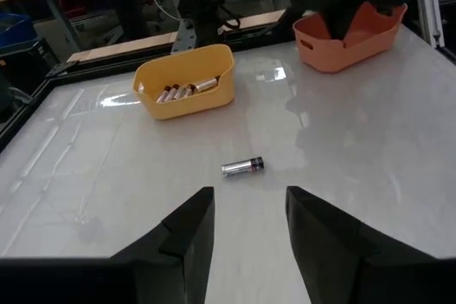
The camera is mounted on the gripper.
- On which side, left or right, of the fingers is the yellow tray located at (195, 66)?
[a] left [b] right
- [a]
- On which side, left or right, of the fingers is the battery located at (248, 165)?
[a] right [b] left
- [a]
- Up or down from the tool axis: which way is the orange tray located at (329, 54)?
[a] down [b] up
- [b]
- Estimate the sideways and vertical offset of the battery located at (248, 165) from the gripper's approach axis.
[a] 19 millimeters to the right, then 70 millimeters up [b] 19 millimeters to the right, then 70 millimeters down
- [b]
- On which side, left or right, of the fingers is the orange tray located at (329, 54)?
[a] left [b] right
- [b]
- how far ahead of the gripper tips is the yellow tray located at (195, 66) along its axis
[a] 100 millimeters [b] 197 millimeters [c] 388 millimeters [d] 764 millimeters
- [c]
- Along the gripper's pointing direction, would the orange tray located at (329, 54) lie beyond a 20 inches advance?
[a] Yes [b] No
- [b]
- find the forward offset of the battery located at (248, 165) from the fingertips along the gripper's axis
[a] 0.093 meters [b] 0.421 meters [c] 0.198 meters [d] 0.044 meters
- [c]
